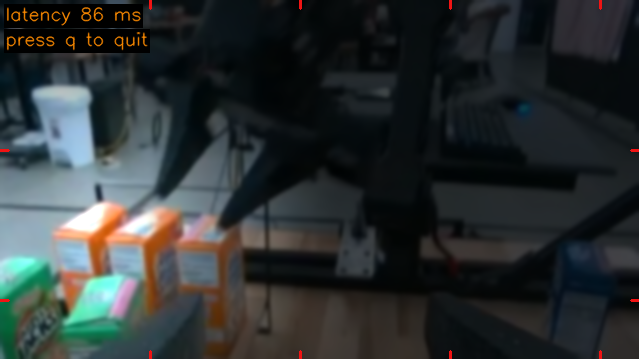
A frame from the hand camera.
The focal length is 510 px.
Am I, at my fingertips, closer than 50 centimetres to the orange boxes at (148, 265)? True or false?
True

